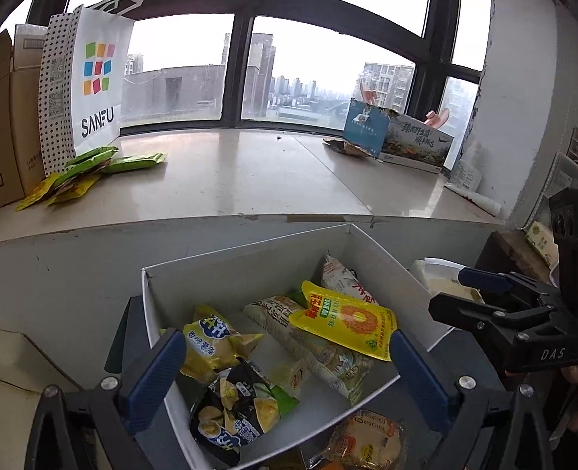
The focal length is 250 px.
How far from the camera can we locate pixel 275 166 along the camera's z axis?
1.562 ft

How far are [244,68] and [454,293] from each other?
80.2 centimetres

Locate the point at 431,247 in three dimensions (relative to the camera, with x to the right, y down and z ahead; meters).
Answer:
(0.304, 0.020, 0.467)

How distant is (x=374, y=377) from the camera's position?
0.904 feet

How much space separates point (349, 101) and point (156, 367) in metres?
0.96

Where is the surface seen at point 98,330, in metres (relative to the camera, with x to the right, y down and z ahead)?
(-0.368, 0.172, 0.343)

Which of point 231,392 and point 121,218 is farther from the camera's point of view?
point 121,218

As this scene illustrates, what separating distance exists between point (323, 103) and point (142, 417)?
93.4 cm

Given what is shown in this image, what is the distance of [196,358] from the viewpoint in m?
0.21

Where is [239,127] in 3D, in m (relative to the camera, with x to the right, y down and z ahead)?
(-0.162, -0.356, 0.747)

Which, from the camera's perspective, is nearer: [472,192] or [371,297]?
[371,297]

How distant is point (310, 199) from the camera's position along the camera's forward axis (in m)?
0.38

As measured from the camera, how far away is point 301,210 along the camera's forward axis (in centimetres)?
34.7

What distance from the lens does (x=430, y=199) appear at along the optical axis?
0.51 meters

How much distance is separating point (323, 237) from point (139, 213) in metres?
0.25

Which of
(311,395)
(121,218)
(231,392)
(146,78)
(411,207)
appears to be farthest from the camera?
(146,78)

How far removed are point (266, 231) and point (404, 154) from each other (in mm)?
574

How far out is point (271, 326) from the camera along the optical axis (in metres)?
0.30

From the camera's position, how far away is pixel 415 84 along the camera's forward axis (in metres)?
0.79

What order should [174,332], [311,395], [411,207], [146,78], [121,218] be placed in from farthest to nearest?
[146,78] → [411,207] → [121,218] → [311,395] → [174,332]

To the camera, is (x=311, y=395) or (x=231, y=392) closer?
(x=231, y=392)

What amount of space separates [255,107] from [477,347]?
2.948 feet

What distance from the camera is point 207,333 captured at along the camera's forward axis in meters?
0.23
